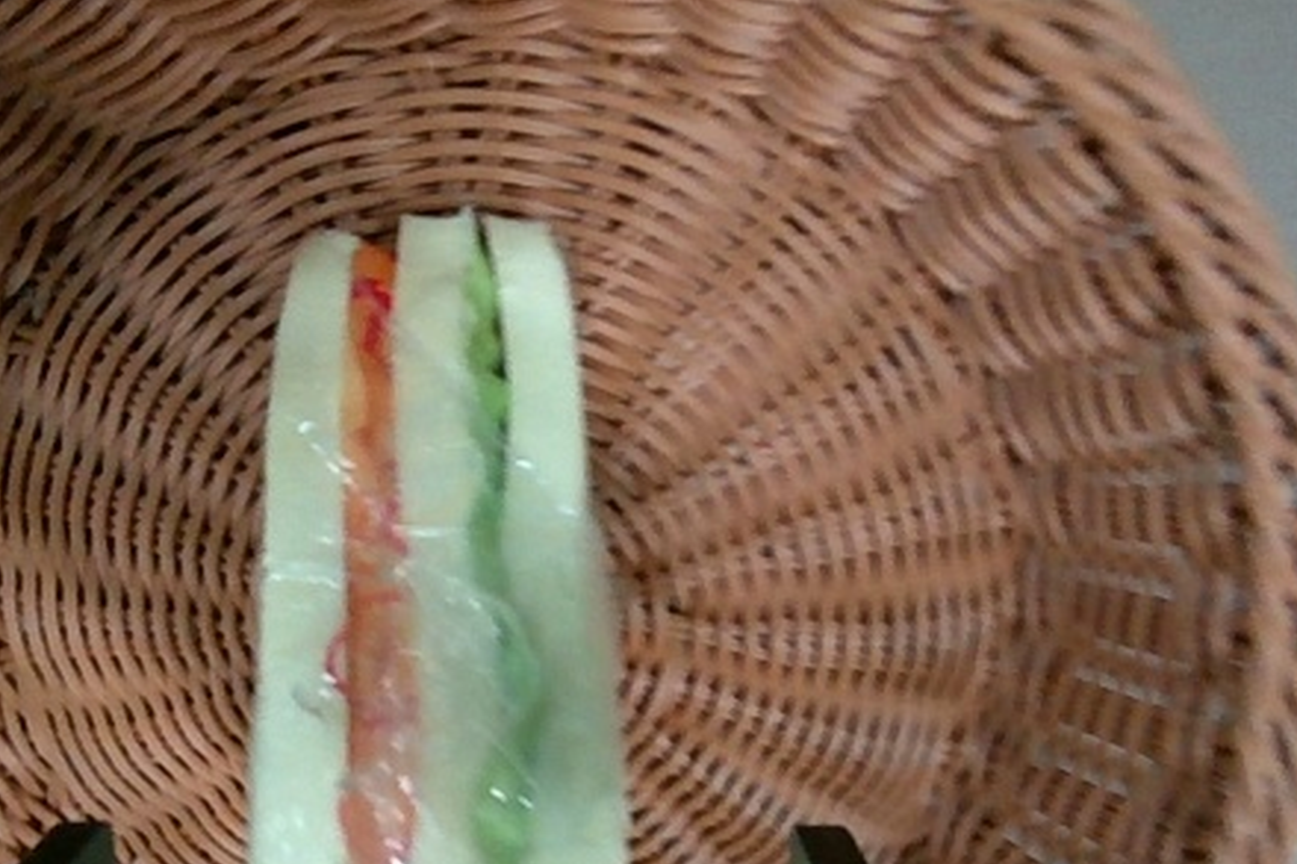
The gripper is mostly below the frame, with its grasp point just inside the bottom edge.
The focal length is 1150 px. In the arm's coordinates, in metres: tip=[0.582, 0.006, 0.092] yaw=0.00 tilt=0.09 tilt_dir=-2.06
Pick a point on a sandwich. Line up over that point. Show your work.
Sandwich: at (437, 759)
Going straight down, the gripper lands at: (462, 841)
Error right in the image ≈ -0.002 m
Error up in the image ≈ 0.017 m
Image right, in the arm's axes = (cos(yaw), sin(yaw)) = (cos(0.00), sin(0.00)) = (1.000, 0.000)
Image up, in the arm's axes = (-sin(yaw), cos(yaw)) = (0.000, 1.000)
Move = error right × image right + error up × image up = -0.002 × (1.000, 0.000) + 0.017 × (0.000, 1.000) = (-0.002, 0.017) m
New position = tip + move = (0.582, 0.006) + (-0.002, 0.017) = (0.580, 0.023) m
Length of the move = √((-0.002)² + 0.017²) = 0.017 m
Lined up before moving (within 0.02 m)? 0.017 < 0.02, so yes
